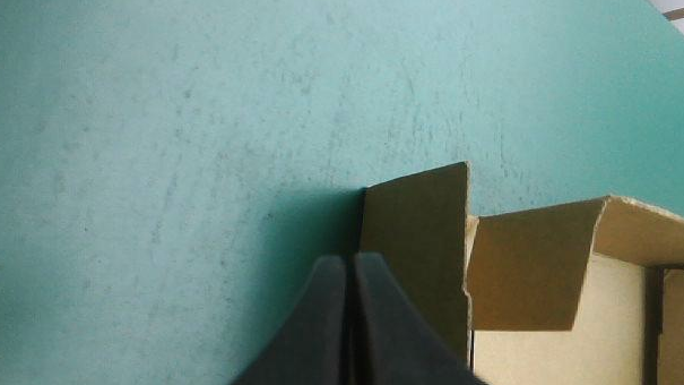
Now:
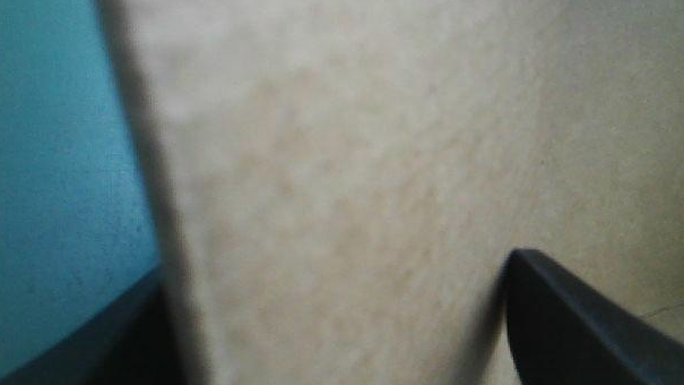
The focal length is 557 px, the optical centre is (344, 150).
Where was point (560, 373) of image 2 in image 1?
on the gripper
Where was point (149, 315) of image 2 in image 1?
on the gripper
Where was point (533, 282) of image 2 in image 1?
on the gripper
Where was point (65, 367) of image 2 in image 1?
on the gripper
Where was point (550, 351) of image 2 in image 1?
on the gripper
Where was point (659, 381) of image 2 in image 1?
on the gripper
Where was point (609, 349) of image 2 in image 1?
on the gripper
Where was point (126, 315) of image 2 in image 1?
on the gripper
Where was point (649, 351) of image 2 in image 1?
on the gripper
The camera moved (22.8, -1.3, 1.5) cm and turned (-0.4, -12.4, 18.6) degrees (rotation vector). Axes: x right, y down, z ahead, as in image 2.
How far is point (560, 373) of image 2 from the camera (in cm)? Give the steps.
Match in image 1: it moves with the camera, so can't triangulate
Estimated depth ≈ 9.5 cm
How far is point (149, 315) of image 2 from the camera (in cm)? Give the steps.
Match in image 1: it moves with the camera, so can't triangulate
Estimated depth ≈ 9.6 cm
